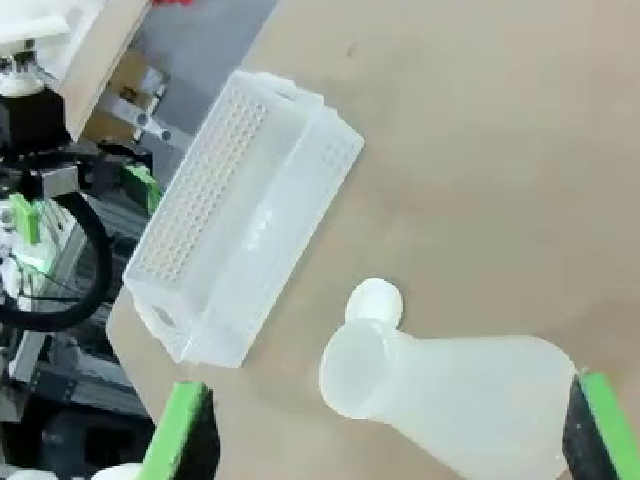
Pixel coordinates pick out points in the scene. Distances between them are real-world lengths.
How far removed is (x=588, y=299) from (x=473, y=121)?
7.98 inches

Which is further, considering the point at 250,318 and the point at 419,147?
the point at 250,318

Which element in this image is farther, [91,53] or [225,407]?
[91,53]

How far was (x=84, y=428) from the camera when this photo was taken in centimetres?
221.2

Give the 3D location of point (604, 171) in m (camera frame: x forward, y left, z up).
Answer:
(0.414, -0.201, 0.048)

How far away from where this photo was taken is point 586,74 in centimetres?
45.4

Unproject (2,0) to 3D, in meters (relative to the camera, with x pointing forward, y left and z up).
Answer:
(3.646, 2.153, 1.567)

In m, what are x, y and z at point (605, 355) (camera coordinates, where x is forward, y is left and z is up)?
(0.367, -0.180, -0.074)

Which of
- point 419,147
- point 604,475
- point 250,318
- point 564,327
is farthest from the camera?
point 250,318

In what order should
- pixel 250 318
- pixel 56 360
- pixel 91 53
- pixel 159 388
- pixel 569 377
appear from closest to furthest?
pixel 569 377
pixel 250 318
pixel 159 388
pixel 91 53
pixel 56 360

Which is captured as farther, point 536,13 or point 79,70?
point 79,70

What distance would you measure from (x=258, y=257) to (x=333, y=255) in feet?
0.236

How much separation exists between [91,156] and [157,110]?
3.350 meters

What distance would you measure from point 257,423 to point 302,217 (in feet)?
0.671

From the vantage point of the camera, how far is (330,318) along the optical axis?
1.865 feet

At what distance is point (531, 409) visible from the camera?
1.077 feet

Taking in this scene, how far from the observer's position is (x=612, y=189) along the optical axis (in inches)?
15.91

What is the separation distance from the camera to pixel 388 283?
52.1cm

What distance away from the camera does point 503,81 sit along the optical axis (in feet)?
1.702

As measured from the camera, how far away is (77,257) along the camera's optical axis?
5.779 ft

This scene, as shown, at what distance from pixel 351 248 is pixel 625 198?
0.261 metres

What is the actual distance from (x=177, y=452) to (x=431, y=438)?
0.215 m

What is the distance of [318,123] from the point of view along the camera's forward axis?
0.575 metres
